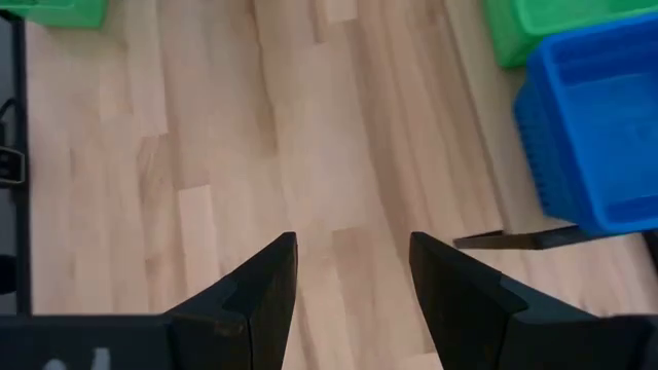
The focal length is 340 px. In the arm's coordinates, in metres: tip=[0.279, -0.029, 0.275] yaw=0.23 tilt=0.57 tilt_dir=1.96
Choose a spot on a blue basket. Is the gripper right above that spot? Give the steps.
Blue basket: at (586, 107)
Where the gripper would land: (360, 253)
Offset right in the picture ≈ 0.161 m
Offset up in the picture ≈ 0.100 m
Picture right, in the arm's axes = (cos(yaw), sin(yaw)) = (cos(0.23), sin(0.23)) = (0.974, 0.228)
Picture up, in the arm's axes = (-sin(yaw), cos(yaw)) = (-0.228, 0.974)
Move = offset right · picture right + offset up · picture up = 0.161 · (0.974, 0.228) + 0.100 · (-0.228, 0.974) = (0.134, 0.134) m
New position = tip + move = (0.279, -0.029) + (0.134, 0.134) = (0.413, 0.105) m
Distance to move = √(0.134² + 0.134²) = 0.190 m
Lined up (within 0.02 m)? 0.190 ≥ 0.02, so no
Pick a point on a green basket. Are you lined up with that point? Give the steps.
Green basket: at (524, 20)
Where the gripper would land: (360, 253)
Offset right in the picture ≈ 0.101 m
Offset up in the picture ≈ 0.134 m
Picture right, in the arm's axes = (cos(yaw), sin(yaw)) = (cos(0.23), sin(0.23)) = (0.974, 0.228)
Picture up, in the arm's axes = (-sin(yaw), cos(yaw)) = (-0.228, 0.974)
Move = offset right · picture right + offset up · picture up = 0.101 · (0.974, 0.228) + 0.134 · (-0.228, 0.974) = (0.068, 0.154) m
New position = tip + move = (0.279, -0.029) + (0.068, 0.154) = (0.347, 0.125) m
Distance to move = √(0.068² + 0.154²) = 0.168 m
Lined up (within 0.02 m)? 0.168 ≥ 0.02, so no
